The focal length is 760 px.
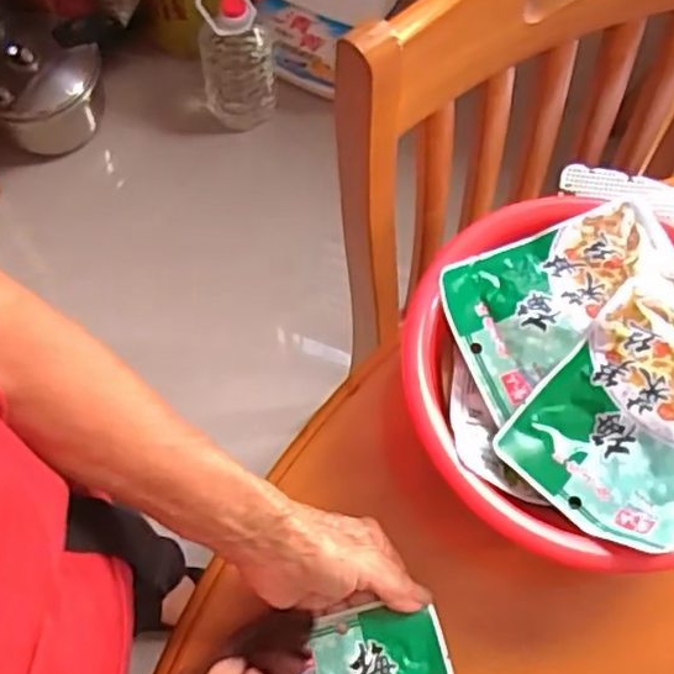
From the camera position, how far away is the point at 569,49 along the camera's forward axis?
624 millimetres

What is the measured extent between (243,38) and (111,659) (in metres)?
1.14

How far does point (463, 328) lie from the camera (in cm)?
48.4

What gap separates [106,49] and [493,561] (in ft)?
4.47

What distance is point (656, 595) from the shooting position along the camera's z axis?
49.2 cm

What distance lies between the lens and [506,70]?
58.0cm

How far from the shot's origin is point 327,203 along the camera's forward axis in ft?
4.82

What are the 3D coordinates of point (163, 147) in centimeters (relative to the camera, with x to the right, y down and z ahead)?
(-35.5, -39.1, 150.8)

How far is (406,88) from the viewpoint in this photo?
1.617ft

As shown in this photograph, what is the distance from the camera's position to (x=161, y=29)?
4.768ft

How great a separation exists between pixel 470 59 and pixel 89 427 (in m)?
0.35

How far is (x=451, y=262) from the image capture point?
0.48 m

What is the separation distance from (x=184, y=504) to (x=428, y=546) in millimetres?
175

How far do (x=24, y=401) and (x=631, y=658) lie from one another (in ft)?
1.27

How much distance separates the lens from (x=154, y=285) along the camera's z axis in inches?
62.49

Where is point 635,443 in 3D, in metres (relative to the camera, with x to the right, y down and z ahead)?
(0.171, 0.059, 0.448)

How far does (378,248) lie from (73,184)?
1163 mm

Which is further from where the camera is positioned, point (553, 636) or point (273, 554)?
point (553, 636)

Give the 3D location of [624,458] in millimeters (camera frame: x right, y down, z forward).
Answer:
(164, 68, 446)
